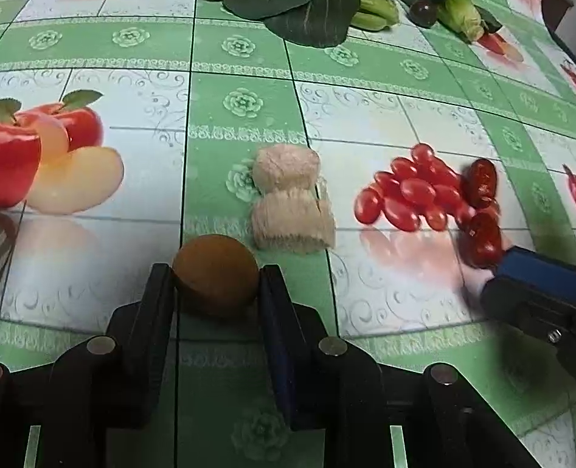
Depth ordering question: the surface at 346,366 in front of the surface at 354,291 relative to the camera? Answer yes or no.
yes
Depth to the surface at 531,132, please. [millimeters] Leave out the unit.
252
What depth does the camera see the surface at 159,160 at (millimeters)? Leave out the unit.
155
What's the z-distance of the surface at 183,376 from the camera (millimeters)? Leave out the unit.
118
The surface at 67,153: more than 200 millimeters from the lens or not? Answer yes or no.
no
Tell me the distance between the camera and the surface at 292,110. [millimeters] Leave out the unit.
189
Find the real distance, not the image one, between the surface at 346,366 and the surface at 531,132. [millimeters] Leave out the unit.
276
